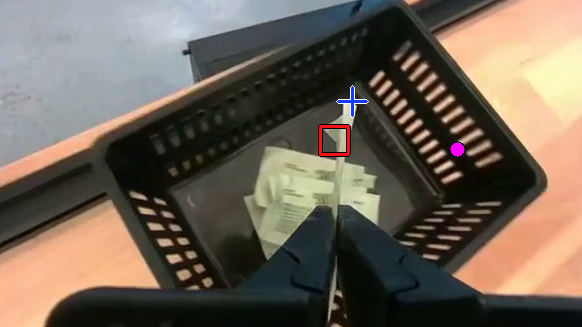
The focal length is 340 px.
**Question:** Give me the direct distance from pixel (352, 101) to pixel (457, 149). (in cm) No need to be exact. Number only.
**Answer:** 6

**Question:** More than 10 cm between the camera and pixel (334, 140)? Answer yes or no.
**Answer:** Yes.

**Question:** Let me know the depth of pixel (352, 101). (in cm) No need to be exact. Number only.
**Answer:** 20

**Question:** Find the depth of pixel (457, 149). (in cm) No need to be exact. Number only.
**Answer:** 18

